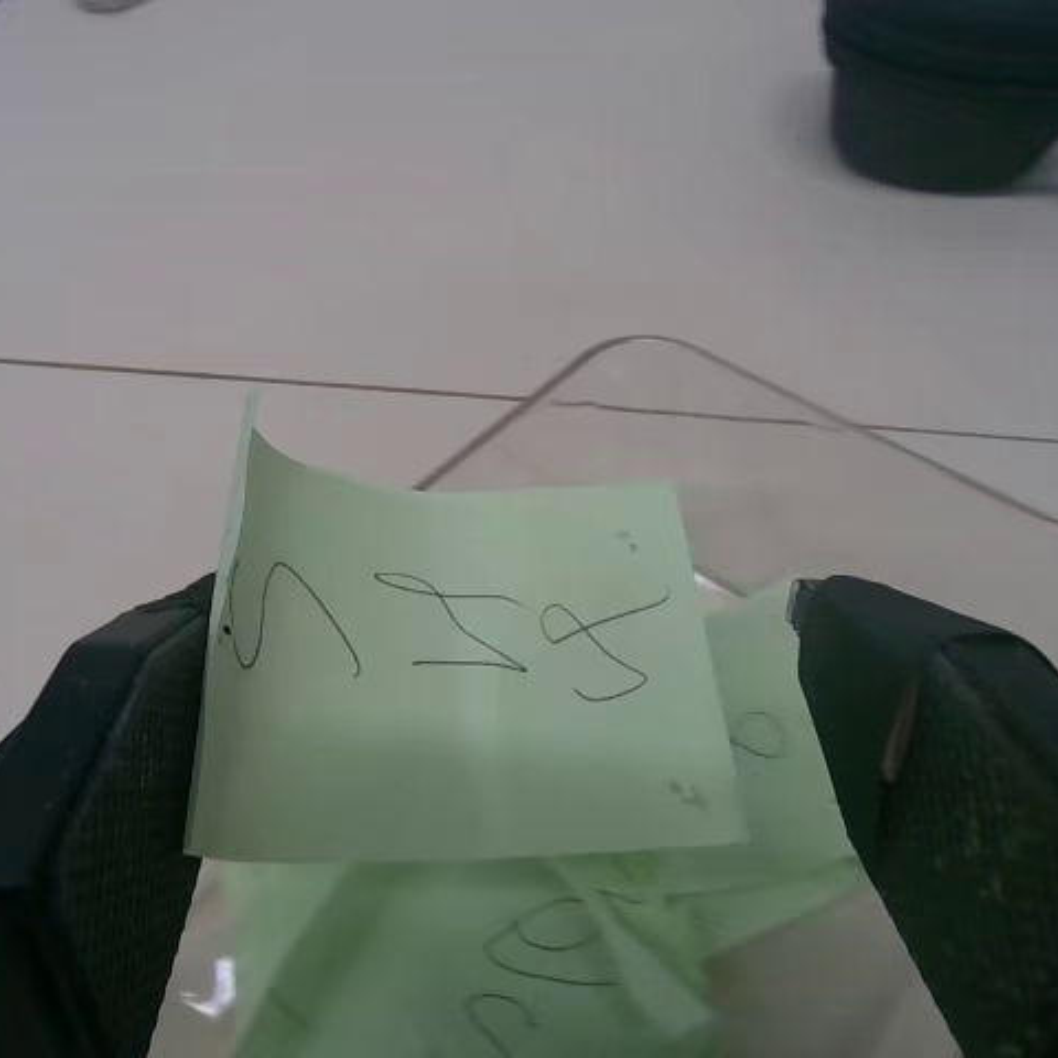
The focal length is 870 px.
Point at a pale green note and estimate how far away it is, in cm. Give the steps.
Pixel: (455, 677)
Edges: (211, 643), (715, 698)
Size in pixels = √((715 − 211)² + (698 − 643)²) = 507 px
True size ≈ 5.8 cm
Depth = focal length × true size ÷ size in pixels = 870 × 5.8 ÷ 507 = 10.0 cm
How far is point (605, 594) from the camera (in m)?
0.11
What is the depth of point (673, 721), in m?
0.10
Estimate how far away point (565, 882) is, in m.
0.13
